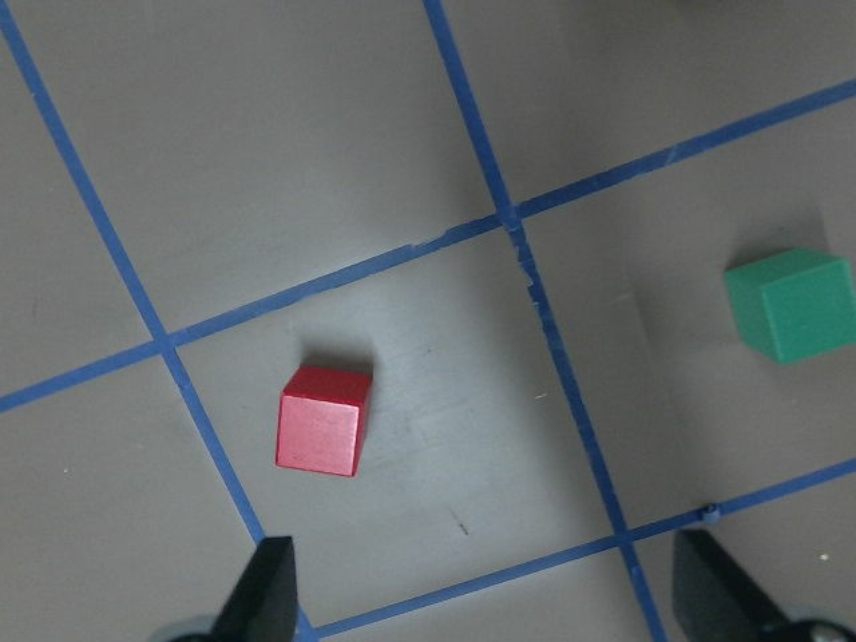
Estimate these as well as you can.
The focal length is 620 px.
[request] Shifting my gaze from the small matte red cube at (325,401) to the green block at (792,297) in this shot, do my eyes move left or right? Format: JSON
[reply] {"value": "right"}
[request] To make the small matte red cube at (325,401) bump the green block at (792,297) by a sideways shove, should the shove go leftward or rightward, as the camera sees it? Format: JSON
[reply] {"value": "rightward"}
